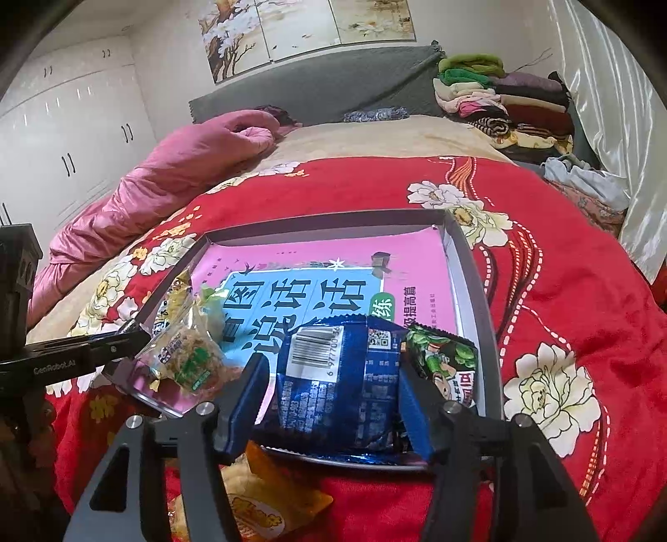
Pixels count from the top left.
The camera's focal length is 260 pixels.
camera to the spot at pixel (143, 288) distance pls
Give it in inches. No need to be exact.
It's about 11in away.
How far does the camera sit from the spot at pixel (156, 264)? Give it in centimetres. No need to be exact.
About 30cm.
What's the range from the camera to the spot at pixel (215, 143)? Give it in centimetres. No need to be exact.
I'd say 64cm.
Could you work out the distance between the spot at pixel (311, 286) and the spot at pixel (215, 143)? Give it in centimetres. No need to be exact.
Looks like 71cm.
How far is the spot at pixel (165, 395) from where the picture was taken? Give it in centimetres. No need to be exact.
16cm, roughly.
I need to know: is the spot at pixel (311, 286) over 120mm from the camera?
Yes
